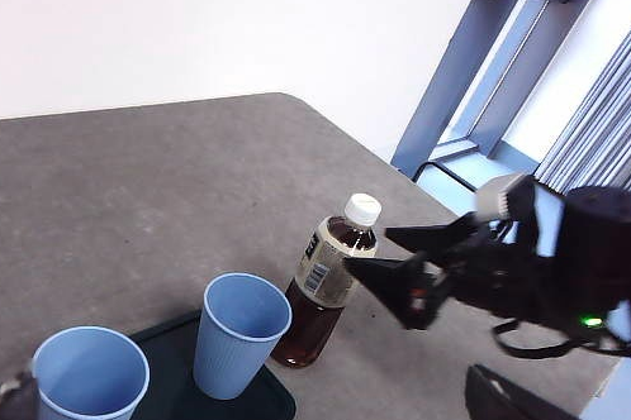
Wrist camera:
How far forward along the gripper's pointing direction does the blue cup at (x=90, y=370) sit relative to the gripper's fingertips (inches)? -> Still 11.6 in.
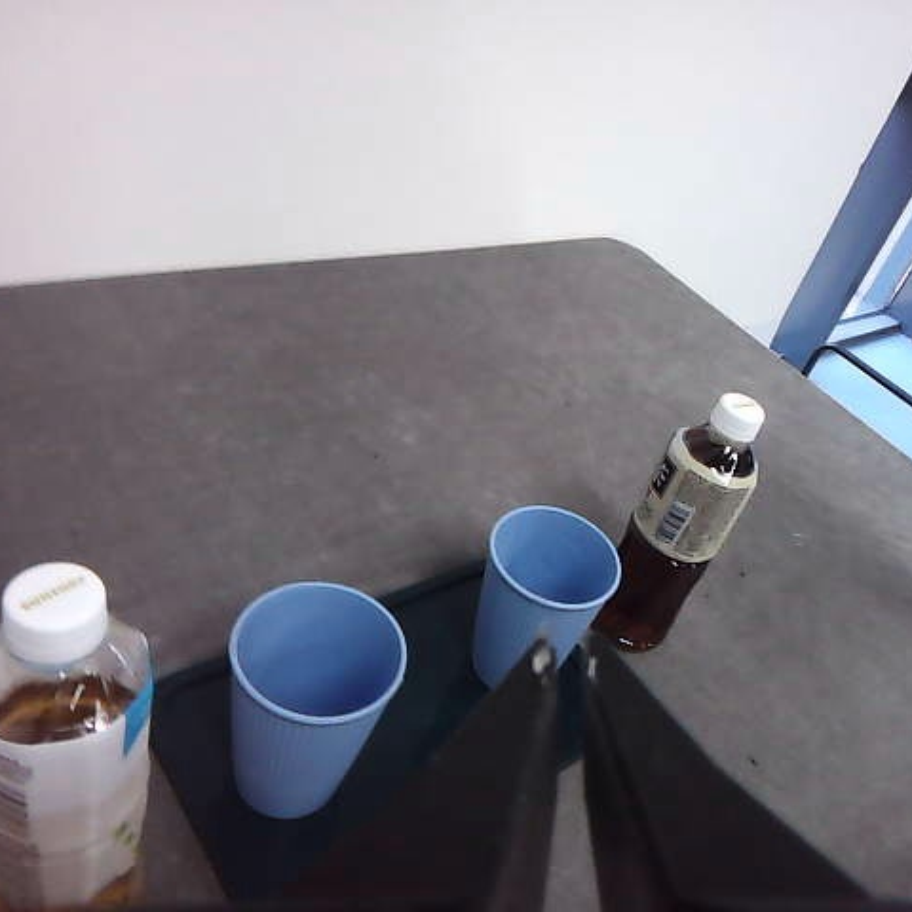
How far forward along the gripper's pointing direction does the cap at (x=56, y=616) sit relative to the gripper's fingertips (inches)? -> Still 5.5 in.
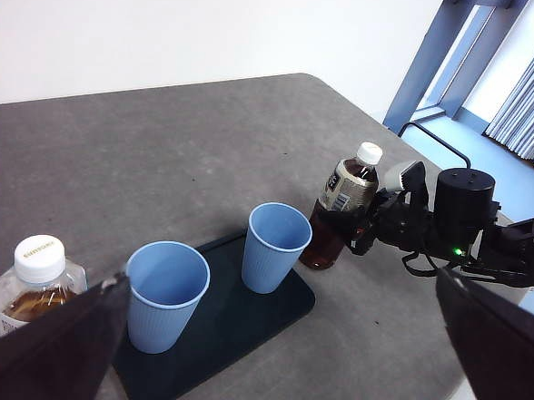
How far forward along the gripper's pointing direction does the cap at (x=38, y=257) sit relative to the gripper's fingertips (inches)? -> Still 5.4 in.
